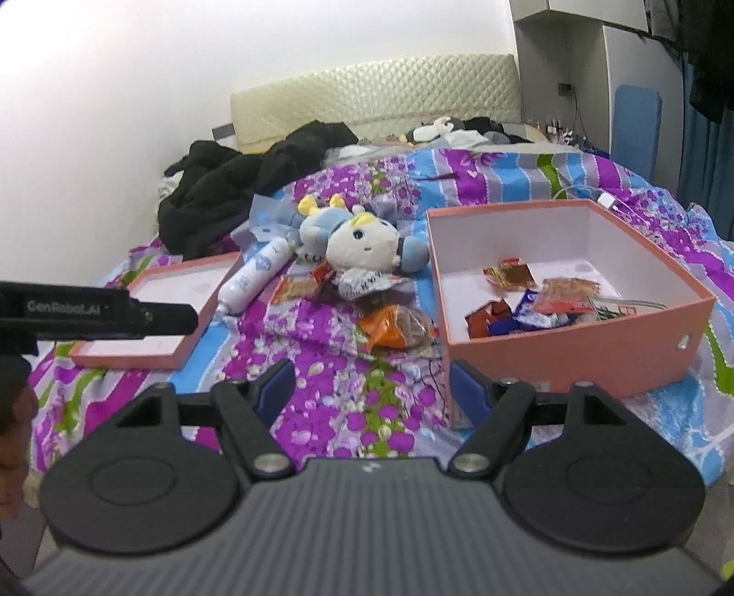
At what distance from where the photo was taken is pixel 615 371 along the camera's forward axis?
26.3cm

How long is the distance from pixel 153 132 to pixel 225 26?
0.867 metres

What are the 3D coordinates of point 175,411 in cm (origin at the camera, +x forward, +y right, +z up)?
(6.9, -4.8, -3.2)

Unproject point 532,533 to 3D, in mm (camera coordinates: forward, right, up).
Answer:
(37, 24, -38)

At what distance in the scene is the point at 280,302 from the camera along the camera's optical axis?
0.587 meters

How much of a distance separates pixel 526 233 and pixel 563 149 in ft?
2.670

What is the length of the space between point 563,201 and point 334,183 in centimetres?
53.6

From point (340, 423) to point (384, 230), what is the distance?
13.14 inches

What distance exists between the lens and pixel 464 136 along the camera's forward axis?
1.350 meters

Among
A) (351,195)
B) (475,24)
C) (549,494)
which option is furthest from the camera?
(475,24)

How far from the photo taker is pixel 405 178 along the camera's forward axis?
2.672ft

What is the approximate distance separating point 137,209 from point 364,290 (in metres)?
1.723

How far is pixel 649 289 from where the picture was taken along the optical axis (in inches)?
13.87

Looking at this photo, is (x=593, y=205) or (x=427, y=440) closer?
(x=427, y=440)

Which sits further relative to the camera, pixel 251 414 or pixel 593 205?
pixel 593 205

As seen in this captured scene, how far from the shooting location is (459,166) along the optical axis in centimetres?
82.6

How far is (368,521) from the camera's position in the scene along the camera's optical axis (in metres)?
0.042

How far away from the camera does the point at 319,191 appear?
0.803m

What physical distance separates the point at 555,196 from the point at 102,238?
186.0cm

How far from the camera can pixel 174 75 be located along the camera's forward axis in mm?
1762

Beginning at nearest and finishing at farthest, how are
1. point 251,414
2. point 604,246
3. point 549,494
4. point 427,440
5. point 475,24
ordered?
point 549,494
point 251,414
point 427,440
point 604,246
point 475,24

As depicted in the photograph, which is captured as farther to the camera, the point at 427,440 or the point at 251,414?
the point at 427,440

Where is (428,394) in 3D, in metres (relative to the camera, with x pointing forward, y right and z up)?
(0.358, 0.061, -0.122)
